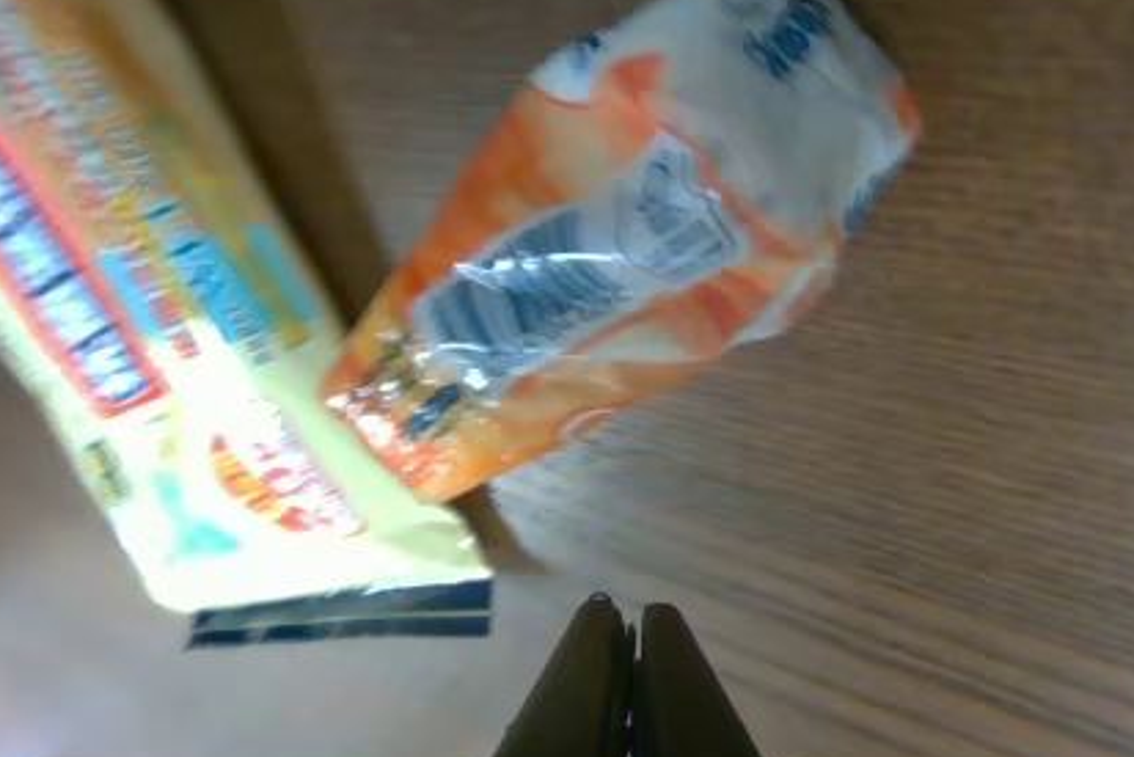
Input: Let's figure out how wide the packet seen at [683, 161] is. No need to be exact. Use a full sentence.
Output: The packet seen at [683, 161] has a width of 37 mm.
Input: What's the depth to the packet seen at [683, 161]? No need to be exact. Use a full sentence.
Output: Along the camera's viewing axis, the packet seen at [683, 161] is 85 mm out.
